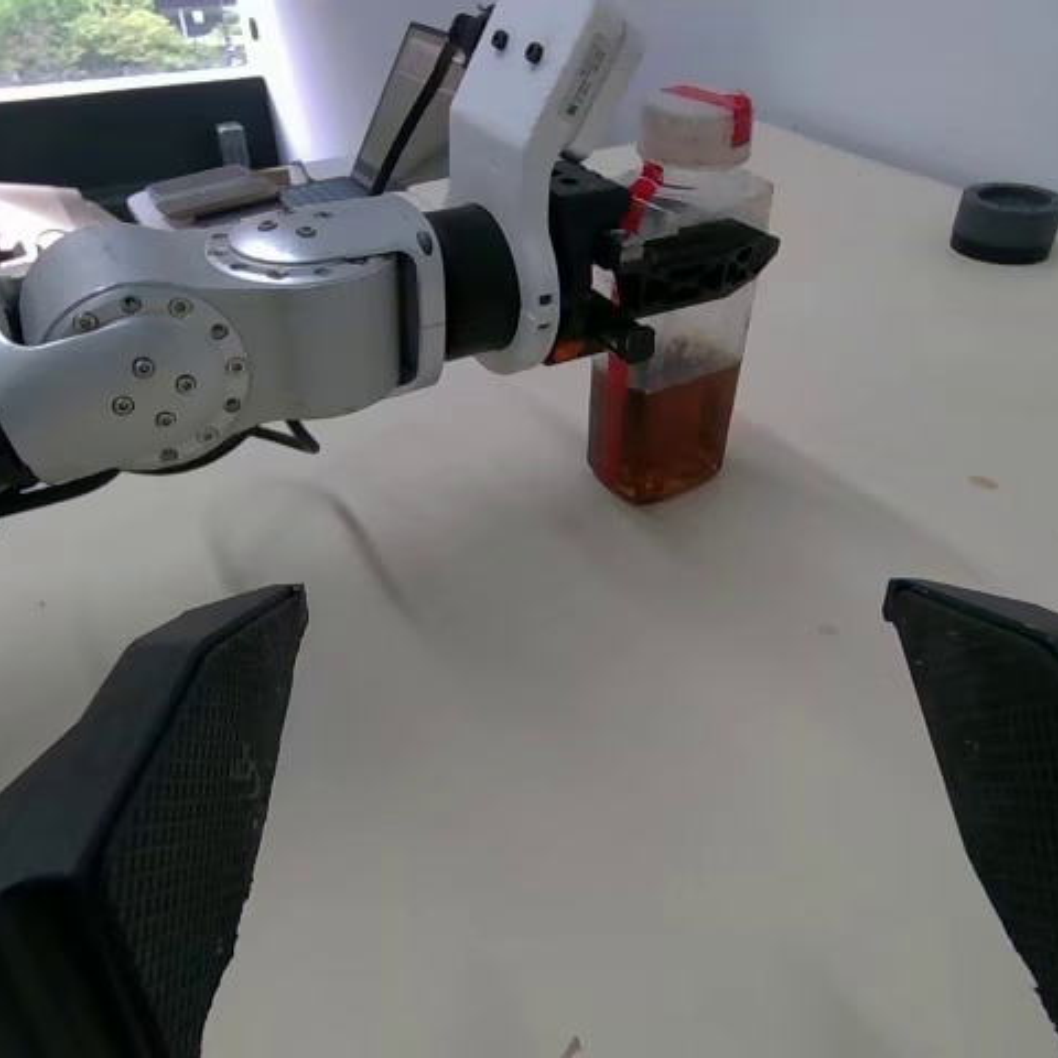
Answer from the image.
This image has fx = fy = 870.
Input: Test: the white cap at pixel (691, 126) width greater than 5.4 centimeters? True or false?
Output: false
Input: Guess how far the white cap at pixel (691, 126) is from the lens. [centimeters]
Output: 30.4 centimeters
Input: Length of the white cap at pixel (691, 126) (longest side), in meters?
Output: 0.039 meters
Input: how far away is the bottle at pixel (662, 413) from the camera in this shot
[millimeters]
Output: 358 millimeters
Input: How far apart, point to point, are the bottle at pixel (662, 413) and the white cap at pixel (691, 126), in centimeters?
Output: 10.8 centimeters
